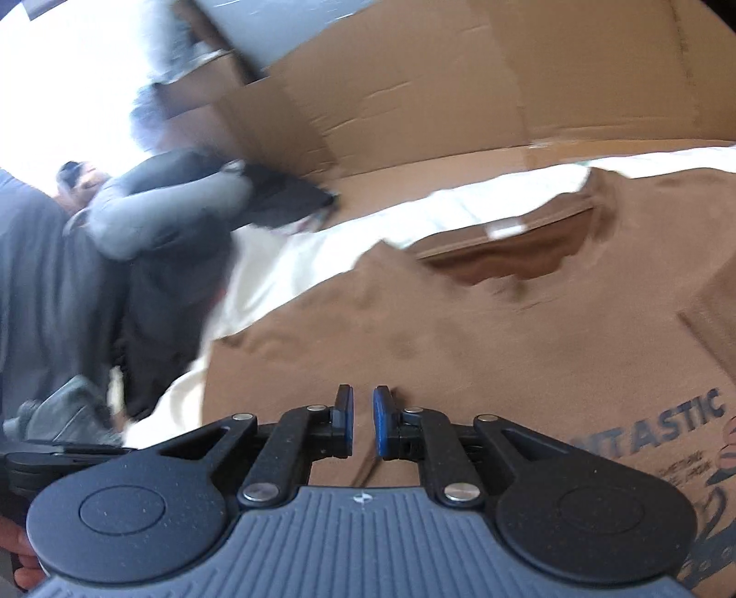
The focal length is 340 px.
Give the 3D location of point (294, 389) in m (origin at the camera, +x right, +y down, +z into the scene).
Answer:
(-0.051, 0.055, 0.235)

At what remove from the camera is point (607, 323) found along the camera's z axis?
15.2 cm

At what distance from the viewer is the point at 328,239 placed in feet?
1.162

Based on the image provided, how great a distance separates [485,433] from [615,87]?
37.1cm

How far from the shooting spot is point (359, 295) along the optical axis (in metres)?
0.265

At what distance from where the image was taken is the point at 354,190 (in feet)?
1.570

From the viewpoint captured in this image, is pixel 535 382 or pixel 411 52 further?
pixel 411 52

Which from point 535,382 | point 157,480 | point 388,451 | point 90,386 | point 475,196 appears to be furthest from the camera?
point 90,386

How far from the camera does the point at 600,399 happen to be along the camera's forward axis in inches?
5.20

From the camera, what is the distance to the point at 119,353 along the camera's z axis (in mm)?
374

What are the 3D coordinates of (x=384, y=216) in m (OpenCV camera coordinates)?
(0.018, -0.095, 0.332)

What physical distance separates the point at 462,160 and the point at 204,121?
1.430ft

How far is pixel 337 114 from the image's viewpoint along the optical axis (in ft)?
1.422

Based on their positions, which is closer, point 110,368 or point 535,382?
point 535,382

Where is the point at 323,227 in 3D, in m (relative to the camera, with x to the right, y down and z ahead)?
(-0.059, -0.114, 0.449)

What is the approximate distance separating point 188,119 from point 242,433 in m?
0.617

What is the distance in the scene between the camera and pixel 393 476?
162 mm

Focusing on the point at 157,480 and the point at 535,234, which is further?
the point at 535,234

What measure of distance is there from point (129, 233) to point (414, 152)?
0.403 metres

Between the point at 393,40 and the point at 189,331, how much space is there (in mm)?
401

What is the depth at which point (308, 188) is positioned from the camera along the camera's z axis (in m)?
0.485

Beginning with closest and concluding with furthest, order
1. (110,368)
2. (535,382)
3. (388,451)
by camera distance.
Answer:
(388,451) → (535,382) → (110,368)

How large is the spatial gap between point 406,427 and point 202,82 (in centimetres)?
58.4
